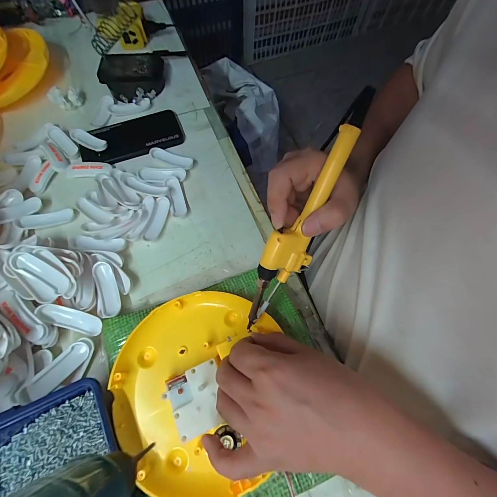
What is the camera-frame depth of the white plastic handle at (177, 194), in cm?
39.2
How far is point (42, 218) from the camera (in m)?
0.36
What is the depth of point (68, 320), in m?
0.30
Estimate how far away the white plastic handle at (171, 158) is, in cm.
41.3
